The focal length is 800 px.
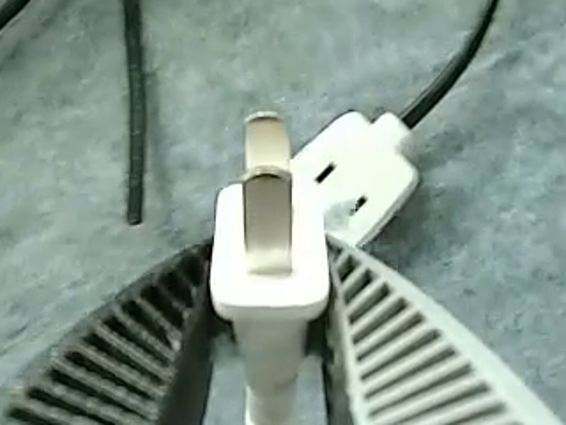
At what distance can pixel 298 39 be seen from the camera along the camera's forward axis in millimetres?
254

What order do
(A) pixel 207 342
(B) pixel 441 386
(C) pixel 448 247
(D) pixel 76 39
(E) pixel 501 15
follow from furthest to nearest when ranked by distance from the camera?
(D) pixel 76 39
(E) pixel 501 15
(C) pixel 448 247
(A) pixel 207 342
(B) pixel 441 386

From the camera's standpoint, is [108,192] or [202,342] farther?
[108,192]

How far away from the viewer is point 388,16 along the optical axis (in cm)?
25.1

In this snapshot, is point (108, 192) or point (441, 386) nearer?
point (441, 386)

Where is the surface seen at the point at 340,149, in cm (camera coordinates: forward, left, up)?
(21.3, -1.5, 1.7)

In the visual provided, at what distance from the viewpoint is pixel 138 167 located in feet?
0.796

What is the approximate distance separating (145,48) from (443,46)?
98 millimetres

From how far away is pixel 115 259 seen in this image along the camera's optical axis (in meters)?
0.240

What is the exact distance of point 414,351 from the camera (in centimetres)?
10.2

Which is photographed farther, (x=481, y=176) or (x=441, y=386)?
(x=481, y=176)

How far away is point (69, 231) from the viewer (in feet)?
0.808

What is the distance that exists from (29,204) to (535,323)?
15.4 centimetres

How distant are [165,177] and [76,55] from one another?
0.059m

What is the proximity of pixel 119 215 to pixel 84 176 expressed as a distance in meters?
0.019

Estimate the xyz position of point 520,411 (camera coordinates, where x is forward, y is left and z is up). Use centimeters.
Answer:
(9.1, -2.6, -2.2)

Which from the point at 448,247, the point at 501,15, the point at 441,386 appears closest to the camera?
the point at 441,386

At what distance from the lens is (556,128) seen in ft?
0.750

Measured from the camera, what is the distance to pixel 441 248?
0.224 m

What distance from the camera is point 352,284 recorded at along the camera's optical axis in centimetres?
11.8

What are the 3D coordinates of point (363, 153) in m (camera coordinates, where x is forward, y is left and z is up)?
(0.213, -0.022, 0.016)

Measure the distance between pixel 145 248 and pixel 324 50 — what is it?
83 millimetres

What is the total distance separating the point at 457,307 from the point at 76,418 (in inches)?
5.66
